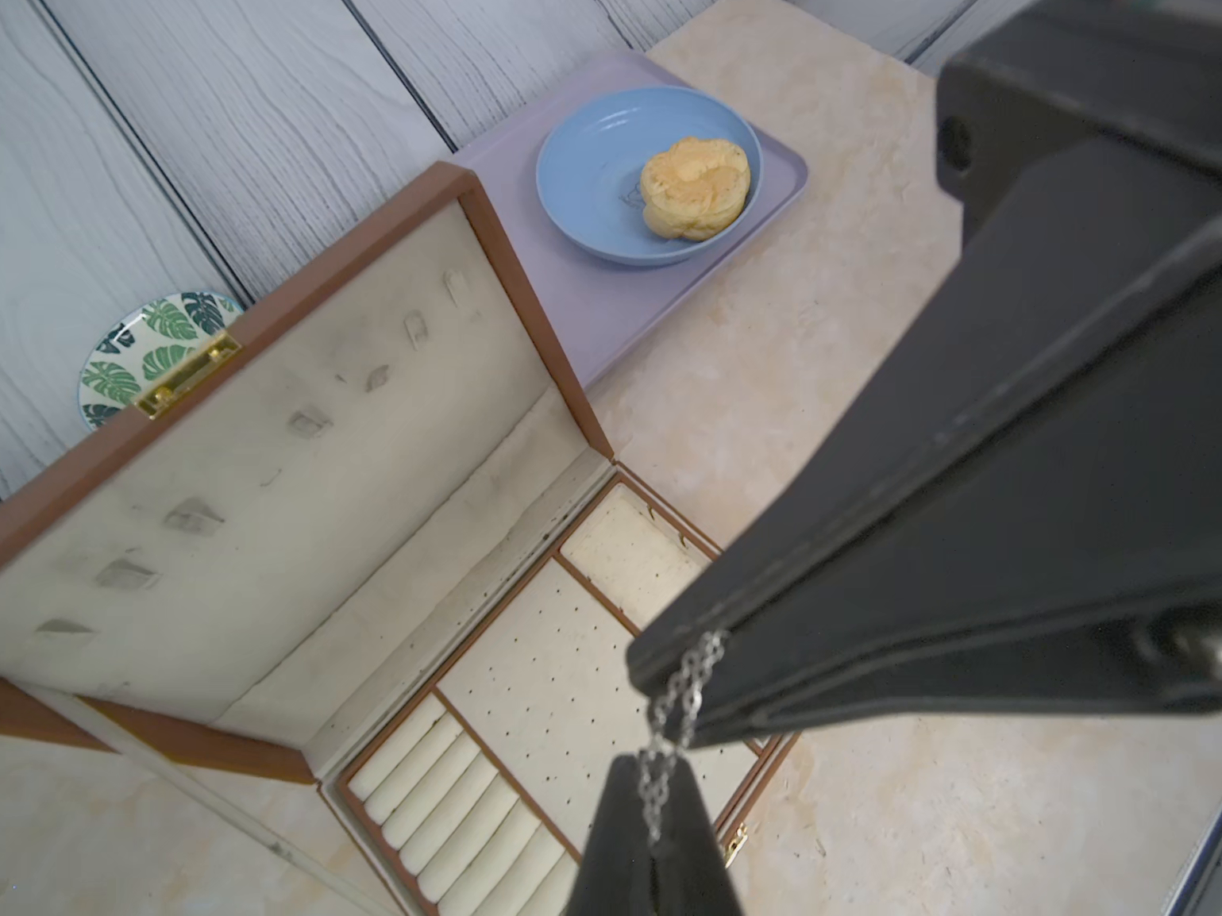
need width of the pastry
[m] 0.089
What's the length of the vector from the blue plate located at x=595, y=169 to the pastry located at x=695, y=186 in m? 0.119
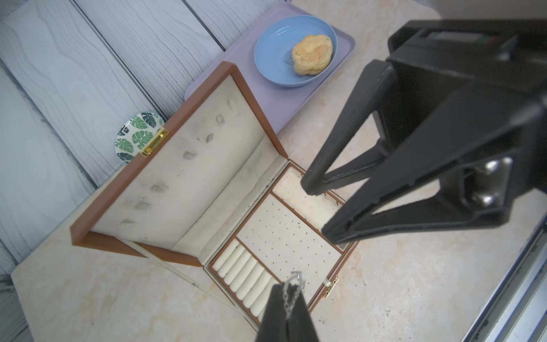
What's the length of the vector from the pastry located at x=312, y=55 to the blue plate located at x=275, y=59 in m? 0.106
